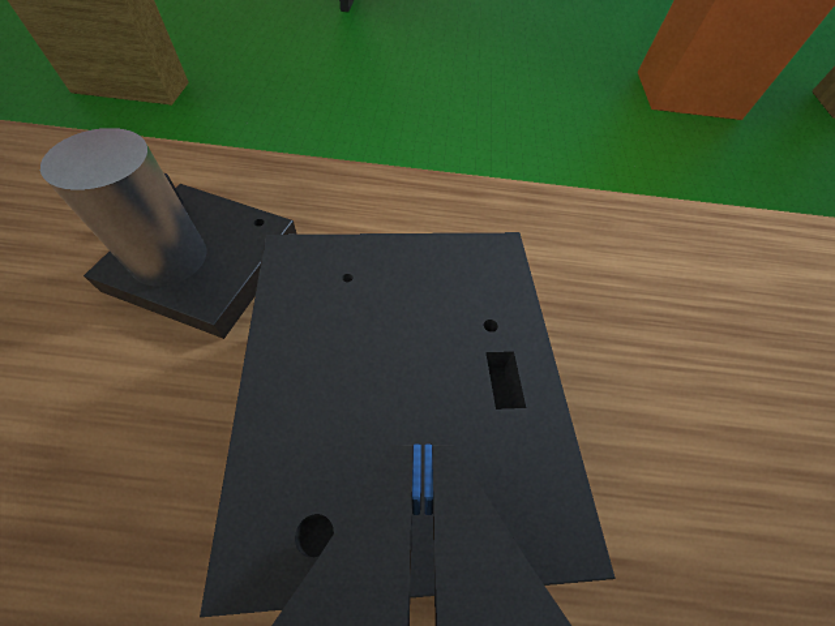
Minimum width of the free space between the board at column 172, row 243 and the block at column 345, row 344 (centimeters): 3 cm
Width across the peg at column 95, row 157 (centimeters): 4 cm
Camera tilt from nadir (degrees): 32°
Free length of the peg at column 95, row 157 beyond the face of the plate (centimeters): 7 cm
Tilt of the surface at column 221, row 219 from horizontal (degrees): 0°
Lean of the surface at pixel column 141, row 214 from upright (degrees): 0°
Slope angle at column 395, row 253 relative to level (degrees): 0°
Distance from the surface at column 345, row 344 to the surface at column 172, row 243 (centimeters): 13 cm
